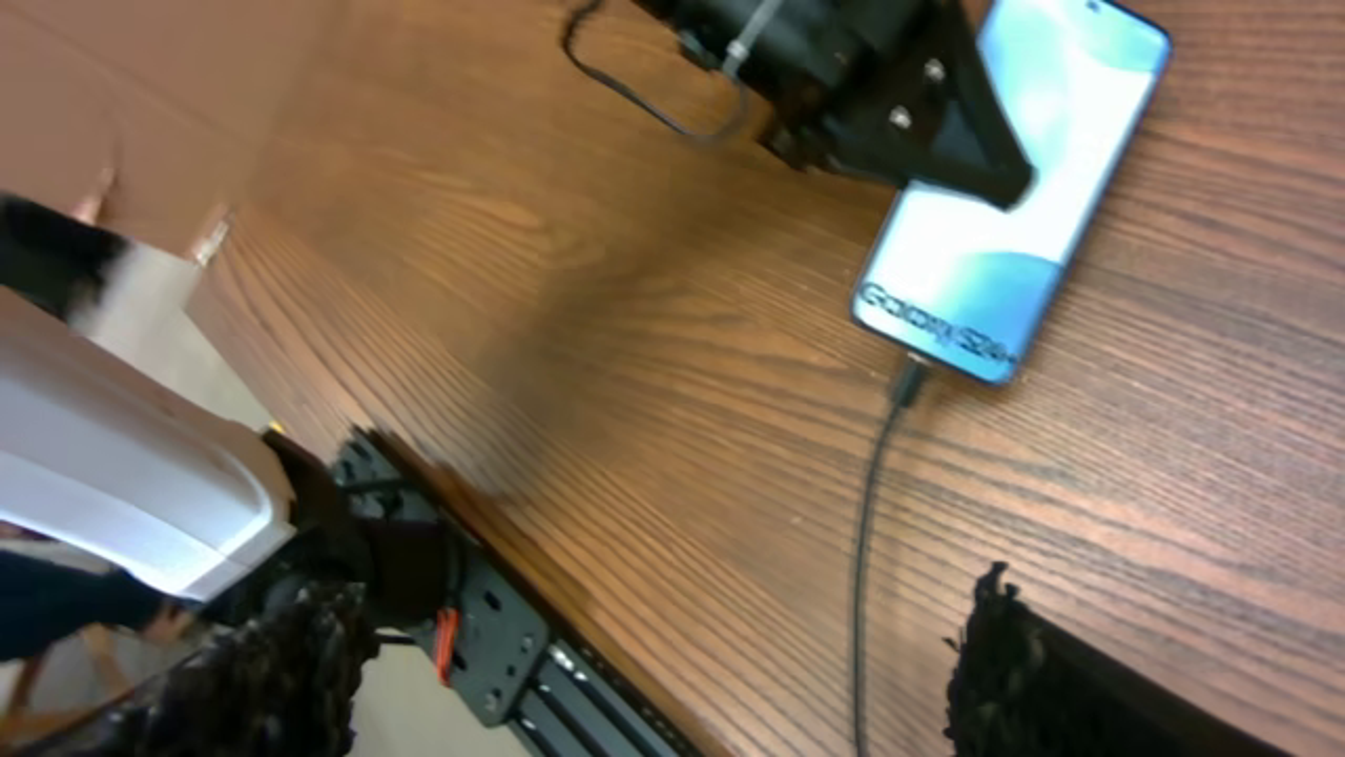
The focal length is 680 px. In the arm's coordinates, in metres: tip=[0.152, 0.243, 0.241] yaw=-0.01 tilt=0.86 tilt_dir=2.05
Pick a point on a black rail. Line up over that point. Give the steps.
Black rail: at (505, 644)
Going straight down, the gripper lands at: (937, 602)
Offset right in the image ≈ -0.232 m
Offset up in the image ≈ -0.024 m
Image right, in the arm's axes = (cos(yaw), sin(yaw)) = (cos(-0.01), sin(-0.01)) = (1.000, -0.010)
Image up, in the arm's axes = (-sin(yaw), cos(yaw)) = (0.010, 1.000)
Move = offset right × image right + offset up × image up = -0.232 × (1.000, -0.010) + (-0.024) × (0.010, 1.000) = (-0.232, -0.022) m
Goal = tip + move = (0.152, 0.243) + (-0.232, -0.022) = (-0.080, 0.221) m
Distance to move = √((-0.232)² + (-0.022)²) = 0.233 m
Lined up already (within 0.02 m)? 0.233 ≥ 0.02, so no
